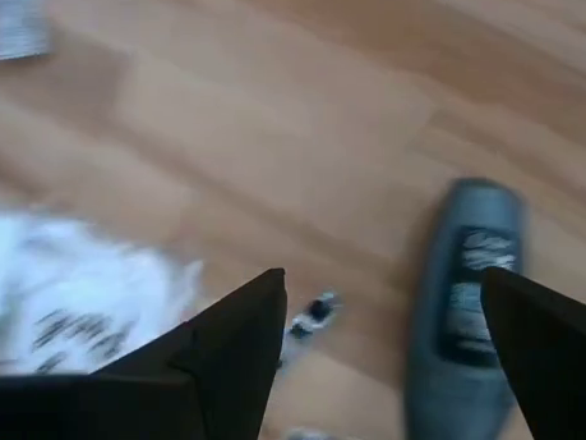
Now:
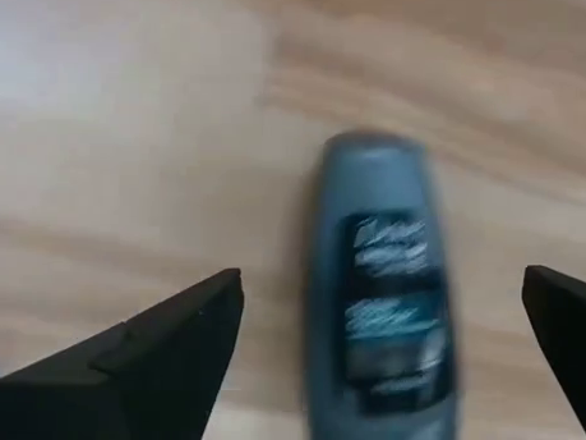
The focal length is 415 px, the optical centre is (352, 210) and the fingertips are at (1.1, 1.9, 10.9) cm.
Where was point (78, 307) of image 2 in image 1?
[259, 255]
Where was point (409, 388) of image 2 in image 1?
[484, 350]
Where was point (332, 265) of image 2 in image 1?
[447, 255]
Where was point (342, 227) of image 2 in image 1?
[458, 232]
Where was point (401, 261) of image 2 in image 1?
[495, 263]
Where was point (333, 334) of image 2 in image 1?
[441, 300]
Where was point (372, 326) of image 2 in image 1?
[467, 301]
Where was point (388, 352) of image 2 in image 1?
[473, 321]
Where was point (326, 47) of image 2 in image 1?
[466, 121]
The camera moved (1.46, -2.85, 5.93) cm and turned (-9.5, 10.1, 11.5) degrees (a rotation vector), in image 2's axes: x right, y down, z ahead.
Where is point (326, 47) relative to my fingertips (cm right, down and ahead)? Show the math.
Same point in image 1: (466, 121)
Lens distortion: small
With the camera's turn undone = (466, 121) rotated by (9.5, -10.1, -11.5) degrees = (367, 35)
Parallax in x = 367 - 326 = 41 px
Pixels from centre = 367 - 352 = 15 px
Depth = (focal length * move right - pixels from centre * move ahead) / parallax = (415 * 1.46 - 15 * 5.93) / 41 = (605.9 - 88.95) / 41 = 516.95 / 41 = 12.6 cm
Right of the camera = (x - centre x) * depth / focal length = (326 - 352) * 12.6 / 415 = -0.8 cm
Down from the camera = (y - centre y) * depth / focal length = (47 - 210) * 12.6 / 415 = -4.9 cm
Offset = (right, down, depth) - fingertips = (-0.8, -4.9, 12.6) - (1.1, 1.9, 10.9) = (-1.9, -6.8, 1.7) cm
If I closed now, would that point be between the fingertips? no
